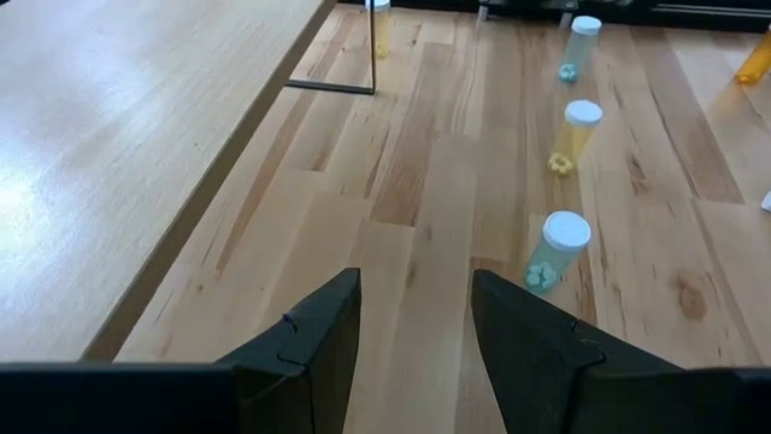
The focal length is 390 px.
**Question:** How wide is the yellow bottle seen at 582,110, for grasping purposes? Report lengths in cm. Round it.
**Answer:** 2

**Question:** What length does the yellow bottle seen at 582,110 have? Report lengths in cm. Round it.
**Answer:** 7

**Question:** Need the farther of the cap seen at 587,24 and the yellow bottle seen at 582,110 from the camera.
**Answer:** cap

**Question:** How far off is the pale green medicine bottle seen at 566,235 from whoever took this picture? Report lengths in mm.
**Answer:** 232

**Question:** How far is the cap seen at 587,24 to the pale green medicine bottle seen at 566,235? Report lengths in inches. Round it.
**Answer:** 11

